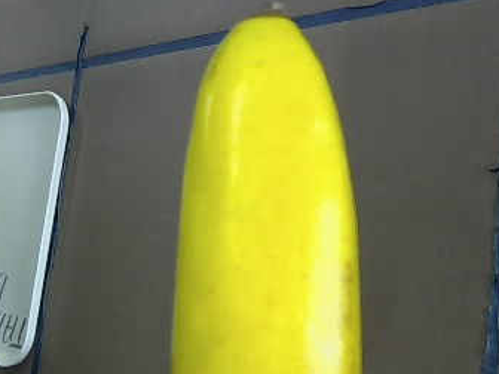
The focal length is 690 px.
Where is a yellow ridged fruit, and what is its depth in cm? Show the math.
Location: (266, 319)
Edge pixels: (175, 296), (358, 296)
Apparent size = 358 − 175 = 183 px
Real size ≈ 3.4 cm
Distance = focal length × real size / apparent size = 690 × 3.4 / 183 = 12.8 cm
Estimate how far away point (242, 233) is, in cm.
12.4
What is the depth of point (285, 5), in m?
0.51
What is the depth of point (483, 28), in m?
0.41
